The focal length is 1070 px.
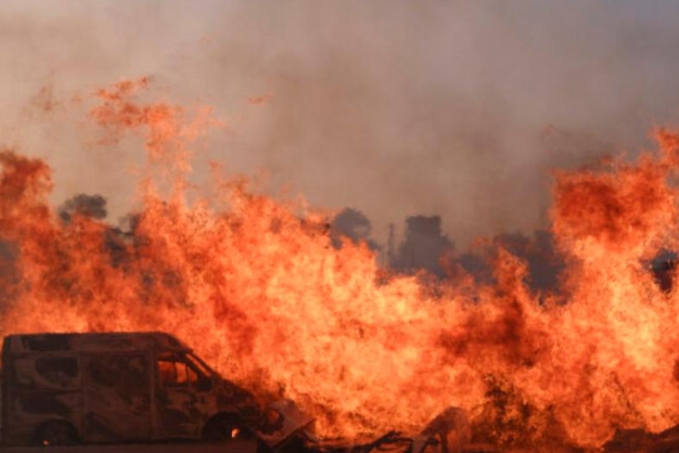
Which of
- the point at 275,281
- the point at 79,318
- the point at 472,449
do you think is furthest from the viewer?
the point at 79,318

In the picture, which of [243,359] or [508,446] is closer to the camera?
[508,446]

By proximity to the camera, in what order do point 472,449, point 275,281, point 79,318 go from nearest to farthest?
1. point 472,449
2. point 275,281
3. point 79,318

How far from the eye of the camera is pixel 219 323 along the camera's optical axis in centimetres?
2313

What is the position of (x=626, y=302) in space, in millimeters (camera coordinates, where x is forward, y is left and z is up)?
(18485, -4903, -1293)

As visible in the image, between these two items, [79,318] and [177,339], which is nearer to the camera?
[177,339]

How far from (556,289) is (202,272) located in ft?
26.1

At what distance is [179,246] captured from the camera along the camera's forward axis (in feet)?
79.8

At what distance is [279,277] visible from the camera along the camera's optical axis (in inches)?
859

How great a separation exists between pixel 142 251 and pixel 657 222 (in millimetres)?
12968

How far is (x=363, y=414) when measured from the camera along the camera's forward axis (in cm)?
1938

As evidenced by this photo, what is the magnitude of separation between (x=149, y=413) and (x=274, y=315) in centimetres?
340

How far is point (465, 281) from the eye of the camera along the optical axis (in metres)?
21.6

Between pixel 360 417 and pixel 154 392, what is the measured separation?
150 inches

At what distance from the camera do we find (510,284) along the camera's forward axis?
19917mm

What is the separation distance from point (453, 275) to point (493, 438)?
5143 millimetres

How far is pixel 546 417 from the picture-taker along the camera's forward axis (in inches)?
729

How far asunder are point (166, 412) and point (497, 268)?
6.68 m

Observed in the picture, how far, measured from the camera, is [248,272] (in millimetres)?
22442

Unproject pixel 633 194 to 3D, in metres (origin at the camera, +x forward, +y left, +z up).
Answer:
(19.34, -5.27, 0.57)

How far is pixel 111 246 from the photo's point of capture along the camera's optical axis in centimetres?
2947

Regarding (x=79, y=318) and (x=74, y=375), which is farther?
(x=79, y=318)

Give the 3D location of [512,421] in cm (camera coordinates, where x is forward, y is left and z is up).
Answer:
(1871, -299, -337)
